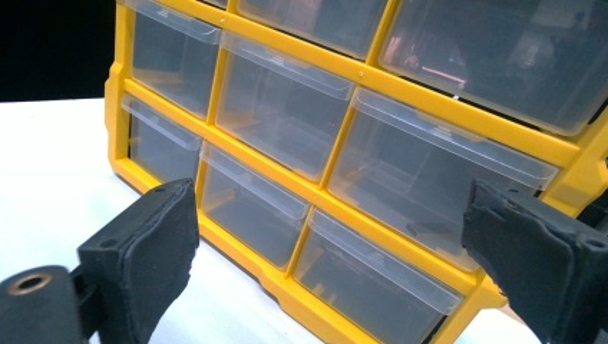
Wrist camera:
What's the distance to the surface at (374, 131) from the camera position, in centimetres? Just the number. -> 20.3
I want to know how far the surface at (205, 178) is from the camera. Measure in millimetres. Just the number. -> 303
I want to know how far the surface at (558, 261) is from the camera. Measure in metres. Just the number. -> 0.065
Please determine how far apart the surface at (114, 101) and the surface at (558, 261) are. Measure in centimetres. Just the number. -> 37.8
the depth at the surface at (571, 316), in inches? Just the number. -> 2.5
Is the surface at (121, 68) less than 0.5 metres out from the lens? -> yes
